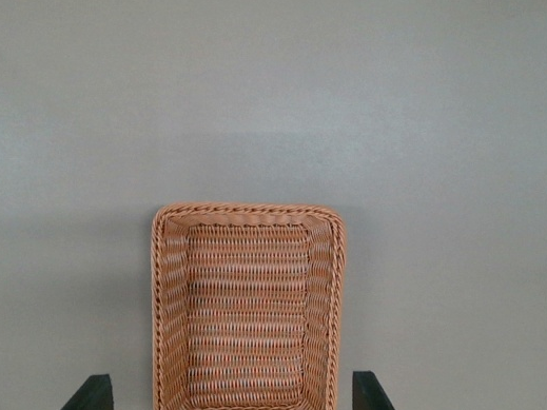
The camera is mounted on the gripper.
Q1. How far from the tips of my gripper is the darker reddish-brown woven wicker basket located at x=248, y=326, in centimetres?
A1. Approximately 42.8 cm

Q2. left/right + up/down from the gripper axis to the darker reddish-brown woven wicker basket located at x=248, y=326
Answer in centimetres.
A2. Left: 0.2 cm, then down: 12.4 cm

